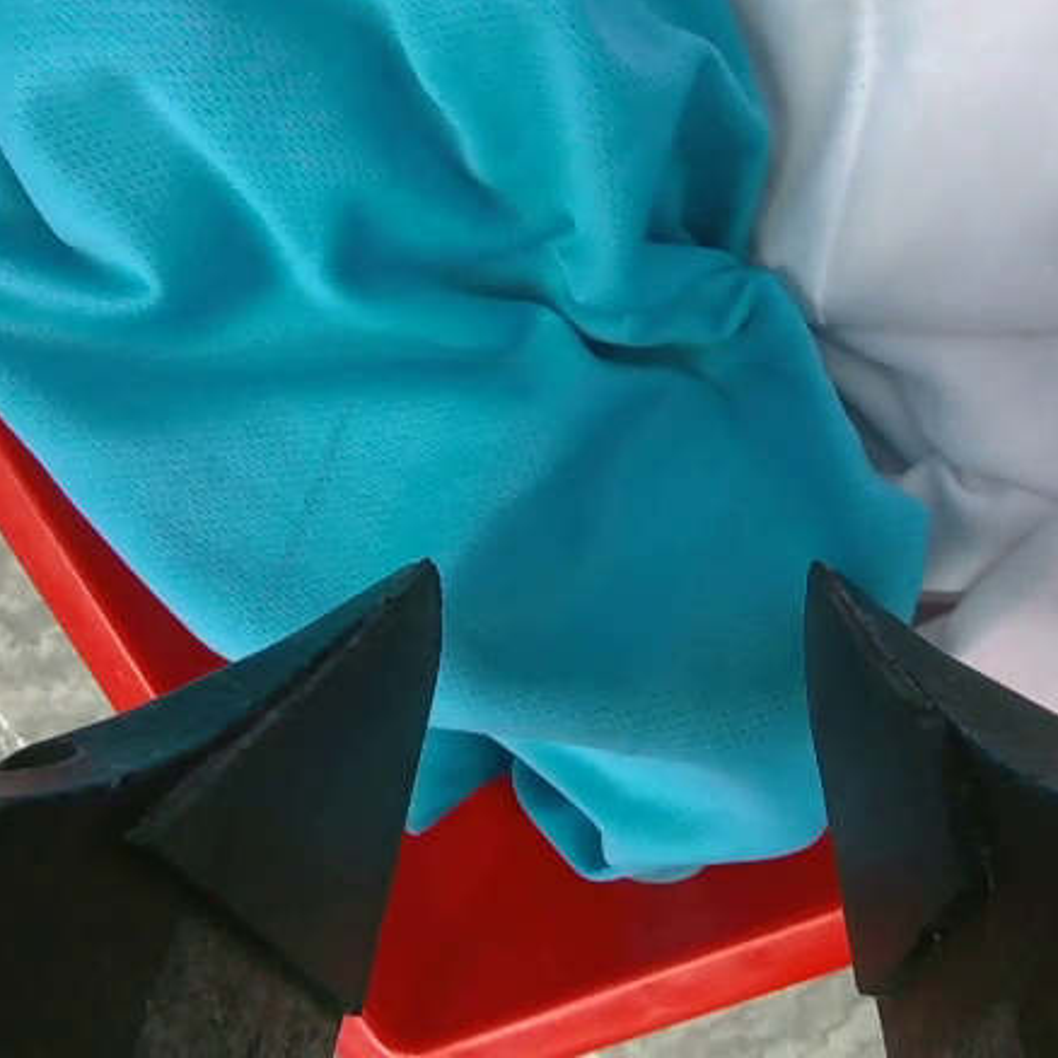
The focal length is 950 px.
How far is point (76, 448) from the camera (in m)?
0.162
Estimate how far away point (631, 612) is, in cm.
16.2
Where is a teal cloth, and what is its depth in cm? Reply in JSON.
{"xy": [346, 211], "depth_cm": 15.0}
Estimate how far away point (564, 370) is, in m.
0.169
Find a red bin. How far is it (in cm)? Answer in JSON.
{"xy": [513, 955], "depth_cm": 20.6}
